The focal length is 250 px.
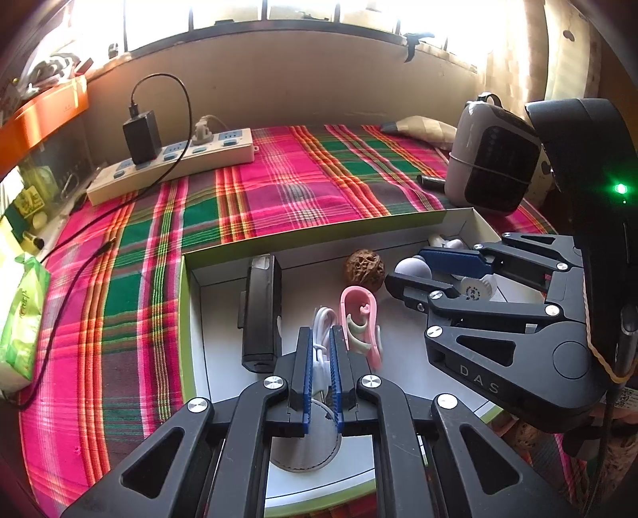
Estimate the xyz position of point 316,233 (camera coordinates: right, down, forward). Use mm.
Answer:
(-2, -24, 155)

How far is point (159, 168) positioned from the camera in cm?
23.7

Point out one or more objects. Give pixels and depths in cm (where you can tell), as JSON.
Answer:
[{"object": "white cable", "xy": [324, 318]}, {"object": "pink clip", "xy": [359, 314], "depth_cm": 14.0}, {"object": "white tray", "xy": [223, 358], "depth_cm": 12.9}, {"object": "knob", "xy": [414, 268], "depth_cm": 14.9}]

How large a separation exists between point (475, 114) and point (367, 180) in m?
0.14

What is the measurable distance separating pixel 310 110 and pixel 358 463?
0.53 metres

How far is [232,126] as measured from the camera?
0.39m

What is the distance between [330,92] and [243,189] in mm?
332

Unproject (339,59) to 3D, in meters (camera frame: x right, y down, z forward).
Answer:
(0.040, -0.408, 0.343)

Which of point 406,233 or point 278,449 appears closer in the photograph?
point 278,449

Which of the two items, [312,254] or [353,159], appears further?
[353,159]

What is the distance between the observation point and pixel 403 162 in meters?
0.31

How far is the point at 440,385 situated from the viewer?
0.12m

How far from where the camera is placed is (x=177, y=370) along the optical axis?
0.398 ft

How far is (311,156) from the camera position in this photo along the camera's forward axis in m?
0.30

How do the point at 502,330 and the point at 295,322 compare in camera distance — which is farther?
the point at 295,322

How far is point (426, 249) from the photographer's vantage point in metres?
0.16

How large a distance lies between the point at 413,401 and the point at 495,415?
0.259ft

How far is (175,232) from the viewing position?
194 millimetres
